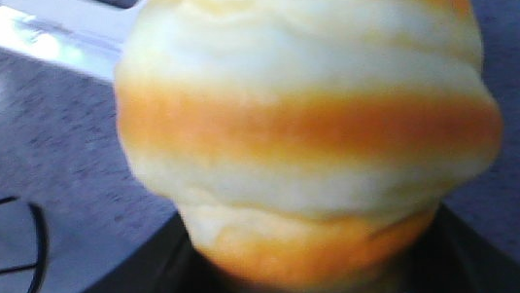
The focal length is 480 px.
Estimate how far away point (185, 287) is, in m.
0.07
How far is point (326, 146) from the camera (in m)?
0.07
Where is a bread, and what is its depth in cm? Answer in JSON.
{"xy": [305, 102], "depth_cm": 6.9}
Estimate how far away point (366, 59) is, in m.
0.07
